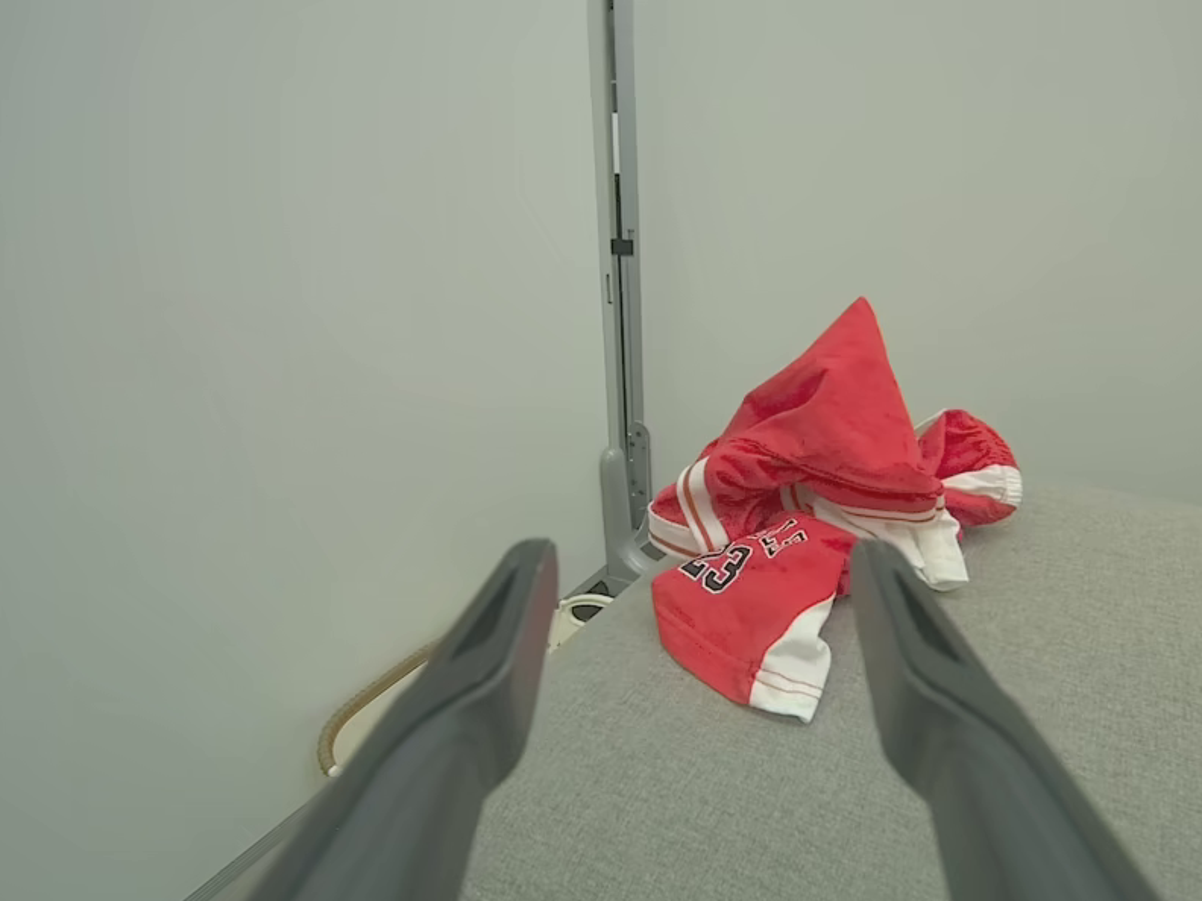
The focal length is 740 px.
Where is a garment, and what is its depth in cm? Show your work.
Pixel: (823, 475)
Edges: (680, 661), (921, 423)
Size in the image = sqrt((921 - 680)^2 + (661 - 423)^2) = 339 px
Actual size: about 17.6 cm
Depth = focal length * actual size / size in the image = 740 * 17.6 / 339 = 38.4 cm
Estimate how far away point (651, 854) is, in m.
0.277
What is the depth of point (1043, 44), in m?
0.681
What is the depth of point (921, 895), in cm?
25.1
